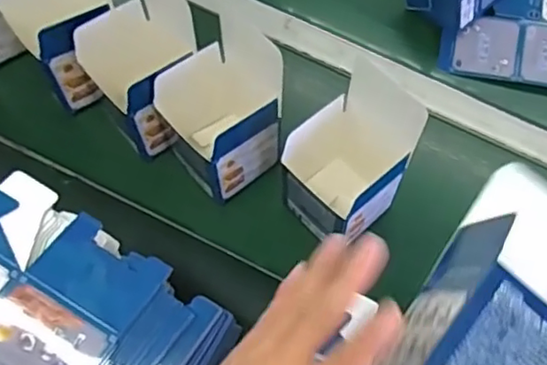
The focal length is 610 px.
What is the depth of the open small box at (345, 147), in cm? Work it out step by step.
Edges: (411, 95), (298, 218)
True size ≈ 16.0 cm
Size in pixels = sqrt((411 - 298)^2 + (218 - 95)^2) = 167 px
Depth = focal length * true size / size in pixels = 610 * 16.0 / 167 = 58.4 cm
